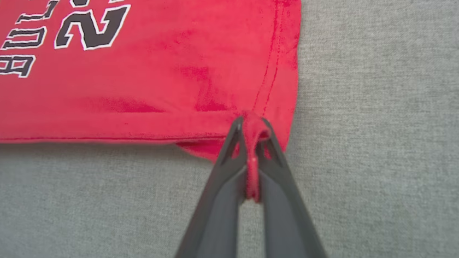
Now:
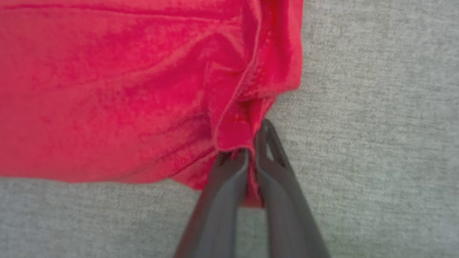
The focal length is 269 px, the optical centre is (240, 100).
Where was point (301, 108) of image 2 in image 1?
[304, 29]
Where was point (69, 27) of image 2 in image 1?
[183, 12]
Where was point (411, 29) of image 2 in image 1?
out of view
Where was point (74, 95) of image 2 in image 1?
[183, 41]
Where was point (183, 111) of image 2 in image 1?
[237, 38]
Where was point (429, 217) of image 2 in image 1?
[400, 77]
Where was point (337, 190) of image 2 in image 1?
[332, 69]
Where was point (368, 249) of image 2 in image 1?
[359, 103]
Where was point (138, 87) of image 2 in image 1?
[215, 31]
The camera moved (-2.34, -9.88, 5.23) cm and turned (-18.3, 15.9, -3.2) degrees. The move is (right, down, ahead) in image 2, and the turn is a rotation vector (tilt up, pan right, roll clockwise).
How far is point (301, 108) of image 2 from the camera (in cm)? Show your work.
Match in image 1: (304, 29)
Lens distortion: small
Without the rotation = (304, 29) rotated by (18.3, -15.9, 3.2) degrees = (238, -69)
Parallax in y = -69 - 108 = -177 px
Pixels from centre = -69 - 100 = -169 px
Depth = (focal length * move down - pixels from centre * move ahead) / parallax = (269 * (-9.88) - (-169) * 5.23) / (-177) = (-2657.72 - (-883.87)) / (-177) = -1773.85 / (-177) = 10.0 cm
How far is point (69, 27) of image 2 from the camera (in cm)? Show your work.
Match in image 1: (183, 12)
Lens distortion: small
Without the rotation = (183, 12) rotated by (18.3, -15.9, 3.2) degrees = (86, -125)
Parallax in y = -125 - 27 = -152 px
Pixels from centre = -125 - 100 = -225 px
Depth = (focal length * move down - pixels from centre * move ahead) / parallax = (269 * (-9.88) - (-225) * 5.23) / (-152) = (-2657.72 - (-1176.75)) / (-152) = -1480.97 / (-152) = 9.7 cm
